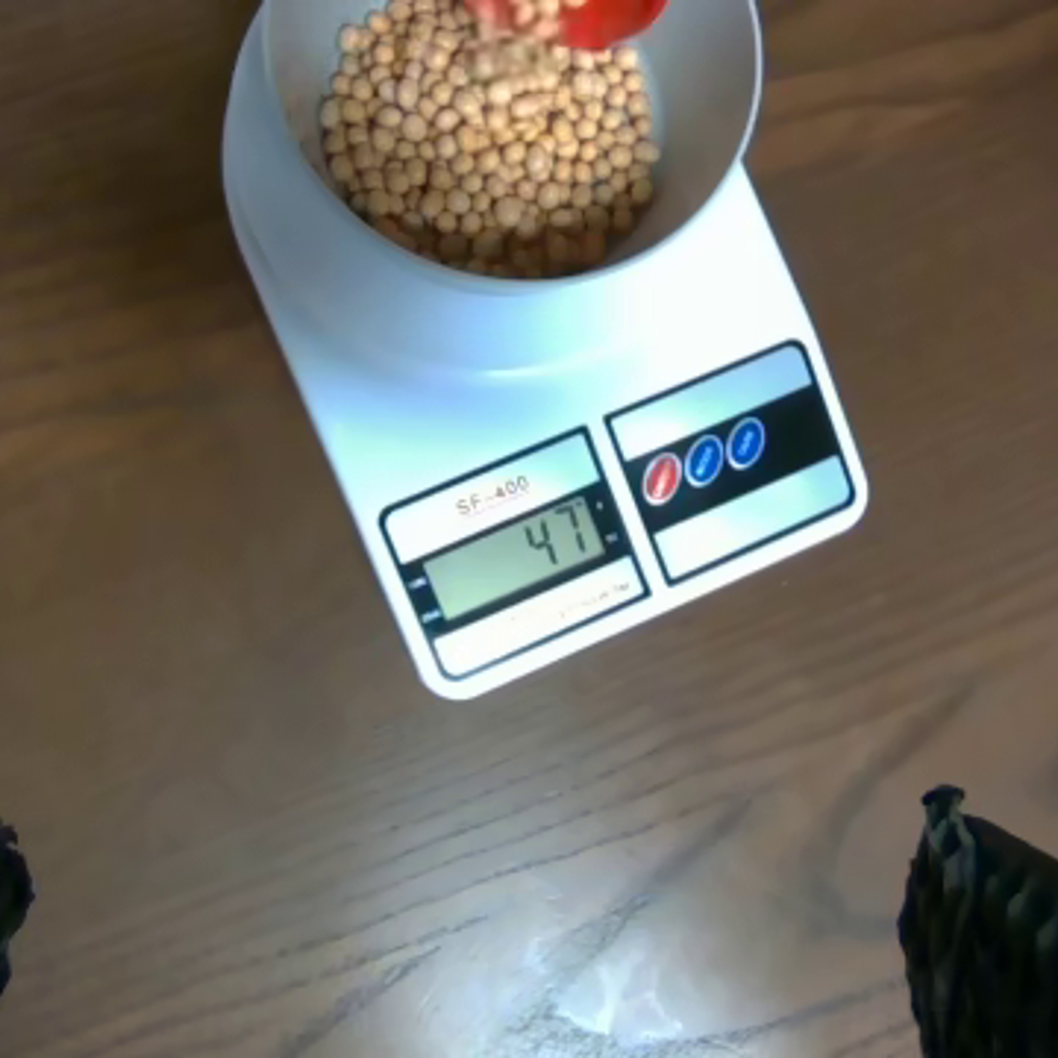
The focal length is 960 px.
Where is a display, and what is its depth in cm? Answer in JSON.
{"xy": [524, 551], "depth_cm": 28.5}
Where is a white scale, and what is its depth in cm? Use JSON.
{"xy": [730, 545], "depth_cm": 29.4}
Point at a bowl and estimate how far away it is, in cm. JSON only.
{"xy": [495, 318], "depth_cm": 25.6}
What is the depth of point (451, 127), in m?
0.25
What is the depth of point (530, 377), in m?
0.28
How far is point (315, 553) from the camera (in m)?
0.30
